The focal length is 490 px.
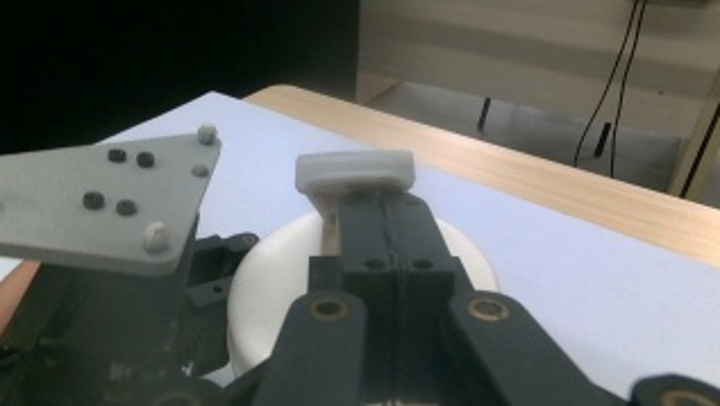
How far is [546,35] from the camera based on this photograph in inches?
53.42

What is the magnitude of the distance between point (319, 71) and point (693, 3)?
89.9cm

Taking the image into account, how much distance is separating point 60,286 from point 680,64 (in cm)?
146.5

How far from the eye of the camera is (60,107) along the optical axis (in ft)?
2.78

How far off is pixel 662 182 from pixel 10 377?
5.930 feet

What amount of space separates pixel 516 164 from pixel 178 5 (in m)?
0.80

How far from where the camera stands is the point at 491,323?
68 millimetres

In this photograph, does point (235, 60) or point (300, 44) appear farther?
point (300, 44)

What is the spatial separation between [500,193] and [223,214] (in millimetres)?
208

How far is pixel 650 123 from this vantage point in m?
1.35

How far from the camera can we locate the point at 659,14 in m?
1.21

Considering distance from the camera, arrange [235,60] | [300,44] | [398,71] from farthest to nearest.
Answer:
[398,71] → [300,44] → [235,60]

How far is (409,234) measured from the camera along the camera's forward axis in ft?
0.30

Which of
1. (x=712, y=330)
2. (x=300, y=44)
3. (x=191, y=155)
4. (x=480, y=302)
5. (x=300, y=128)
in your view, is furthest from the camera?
(x=300, y=44)

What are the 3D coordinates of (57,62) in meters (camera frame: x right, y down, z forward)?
(-0.523, -0.244, 0.817)

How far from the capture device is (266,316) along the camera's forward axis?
122 mm

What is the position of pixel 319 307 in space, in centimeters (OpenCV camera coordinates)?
(-0.6, 1.5, 7.1)

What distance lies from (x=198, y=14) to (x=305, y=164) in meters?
1.02

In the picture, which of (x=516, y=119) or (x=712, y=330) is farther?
(x=516, y=119)

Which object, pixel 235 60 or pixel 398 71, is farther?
pixel 398 71

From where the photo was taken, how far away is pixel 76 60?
2.761ft

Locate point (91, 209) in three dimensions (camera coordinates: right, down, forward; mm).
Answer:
(-58, 1, 104)

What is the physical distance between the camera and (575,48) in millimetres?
1337
